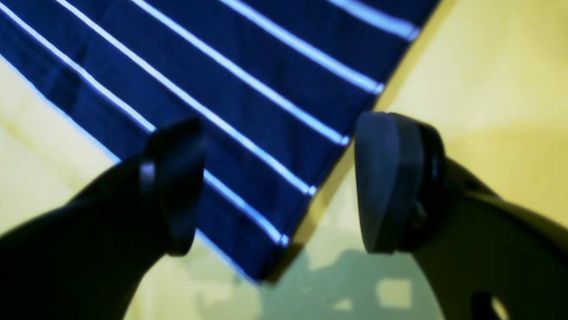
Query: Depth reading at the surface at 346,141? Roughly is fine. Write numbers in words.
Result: One hundred fifty-seven millimetres.
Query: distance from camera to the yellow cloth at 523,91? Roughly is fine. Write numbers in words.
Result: One hundred thirty-three millimetres.
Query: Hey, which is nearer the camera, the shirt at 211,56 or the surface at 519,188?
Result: The surface at 519,188.
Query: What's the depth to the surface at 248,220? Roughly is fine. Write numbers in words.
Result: One hundred seventy-four millimetres.
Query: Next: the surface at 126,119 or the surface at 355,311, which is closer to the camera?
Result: The surface at 355,311.
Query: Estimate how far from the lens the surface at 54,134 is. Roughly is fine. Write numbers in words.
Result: Two hundred sixteen millimetres.
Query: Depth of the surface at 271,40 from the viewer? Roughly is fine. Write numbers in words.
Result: One hundred sixty-eight millimetres.
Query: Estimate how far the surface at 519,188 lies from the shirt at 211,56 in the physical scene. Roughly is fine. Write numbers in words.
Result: One hundred sixty-four millimetres.
